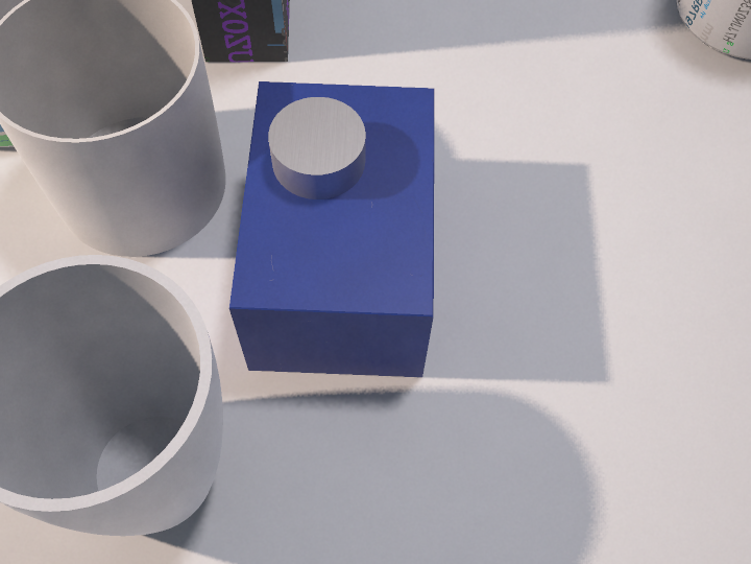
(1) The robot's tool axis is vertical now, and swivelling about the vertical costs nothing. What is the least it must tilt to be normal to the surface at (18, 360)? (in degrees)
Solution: 84 degrees
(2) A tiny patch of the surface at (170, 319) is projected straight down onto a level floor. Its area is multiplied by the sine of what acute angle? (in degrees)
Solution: 4 degrees
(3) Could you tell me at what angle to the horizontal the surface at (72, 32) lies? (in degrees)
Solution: 89 degrees
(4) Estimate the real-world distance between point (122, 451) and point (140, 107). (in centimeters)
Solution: 17.2cm
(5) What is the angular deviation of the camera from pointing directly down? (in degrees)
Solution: 28 degrees
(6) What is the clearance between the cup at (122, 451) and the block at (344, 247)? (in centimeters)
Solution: 1.9cm
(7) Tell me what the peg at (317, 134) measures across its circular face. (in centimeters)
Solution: 3.8cm
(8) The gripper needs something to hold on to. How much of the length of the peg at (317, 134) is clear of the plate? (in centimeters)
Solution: 1.7cm
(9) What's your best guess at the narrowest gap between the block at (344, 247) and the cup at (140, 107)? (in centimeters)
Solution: 1.9cm
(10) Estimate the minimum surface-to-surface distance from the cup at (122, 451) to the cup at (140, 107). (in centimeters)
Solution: 5.9cm
